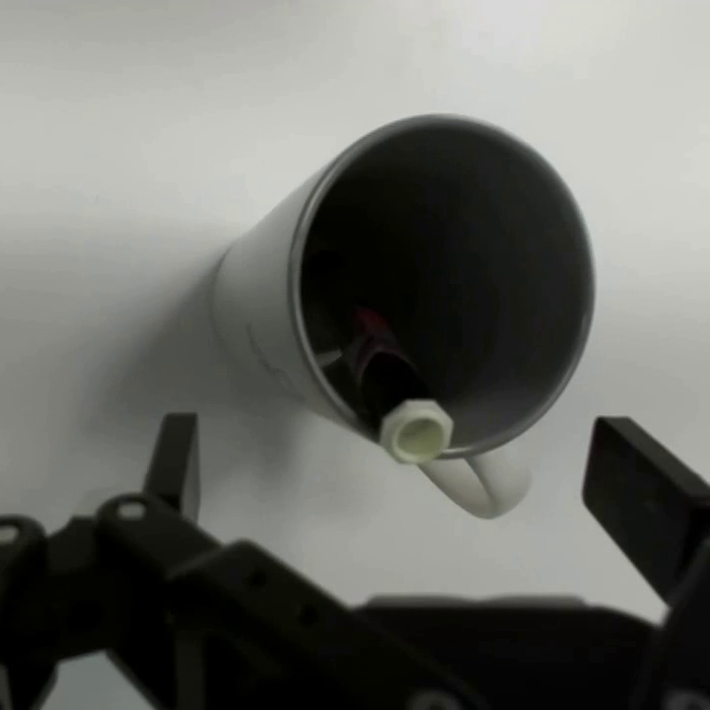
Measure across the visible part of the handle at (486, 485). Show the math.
Real size ≈ 2.5 cm
Edges: (445, 493), (530, 477)
Apparent size = √((530 − 445)² + (493 − 477)²) = 86 px
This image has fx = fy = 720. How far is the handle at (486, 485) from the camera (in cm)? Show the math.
Distance = focal length × real size ÷ apparent size = 720 × 2.5 ÷ 86 = 20.9 cm
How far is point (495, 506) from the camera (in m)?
0.218
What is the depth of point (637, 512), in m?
0.138
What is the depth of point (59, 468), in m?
0.281
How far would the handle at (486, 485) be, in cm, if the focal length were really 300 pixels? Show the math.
Distance = focal length × real size ÷ apparent size = 300 × 2.5 ÷ 86 = 8.7 cm
